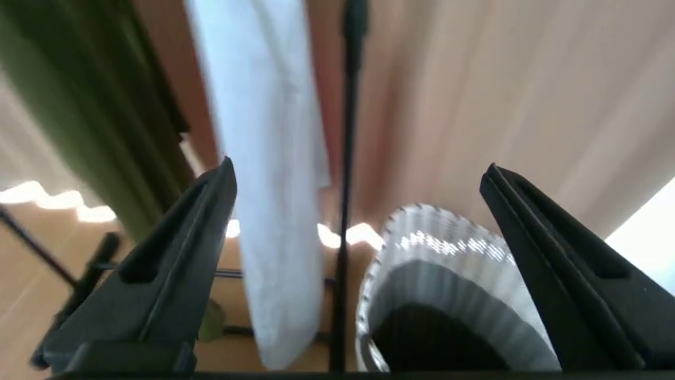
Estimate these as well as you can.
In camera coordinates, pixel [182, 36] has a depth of 58 cm.
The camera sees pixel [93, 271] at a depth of 90 cm.
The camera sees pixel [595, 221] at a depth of 95 cm.
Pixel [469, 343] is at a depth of 77 cm.
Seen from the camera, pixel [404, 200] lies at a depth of 99 cm.
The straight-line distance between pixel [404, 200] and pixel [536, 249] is 88 cm.
